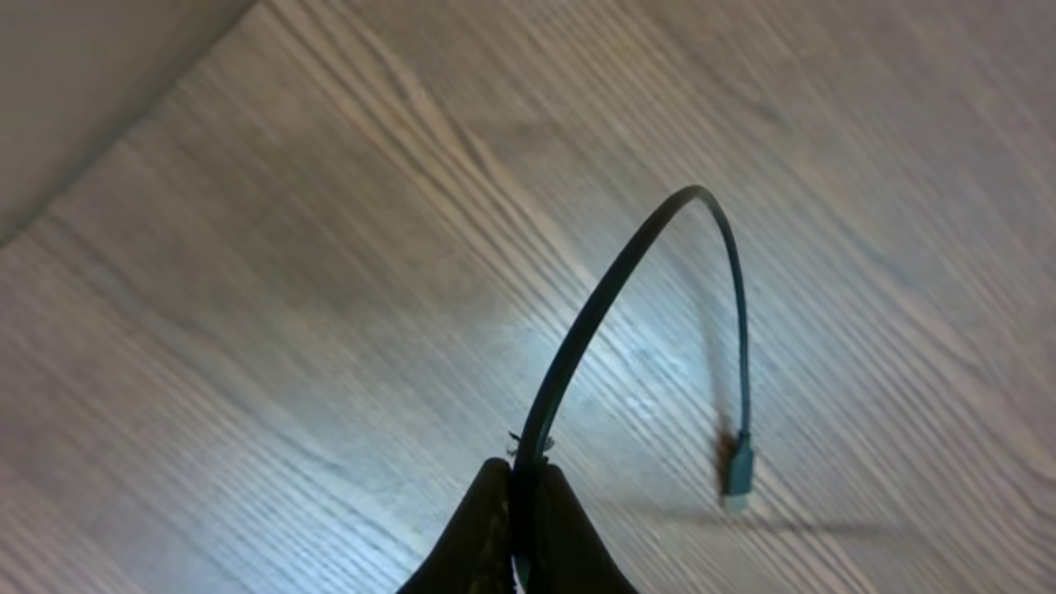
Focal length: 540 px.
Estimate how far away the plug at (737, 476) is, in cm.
31.1
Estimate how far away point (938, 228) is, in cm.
28.3
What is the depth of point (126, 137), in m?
0.25
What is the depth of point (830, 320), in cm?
28.6
